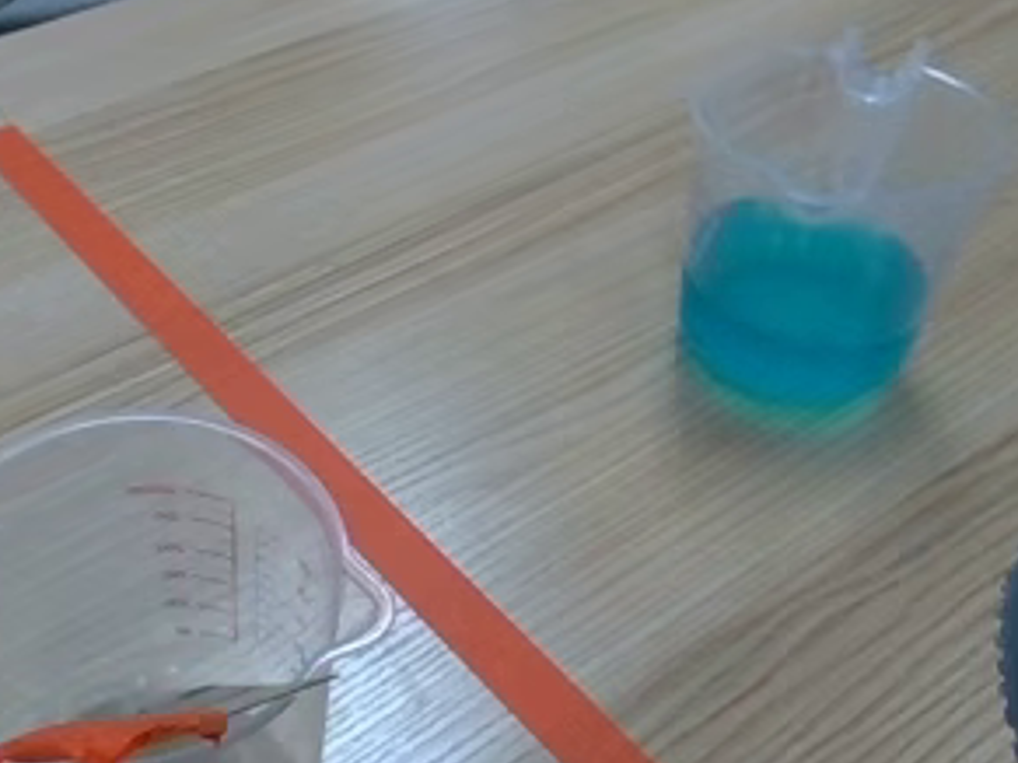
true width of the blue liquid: 0.074 m
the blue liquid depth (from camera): 0.414 m
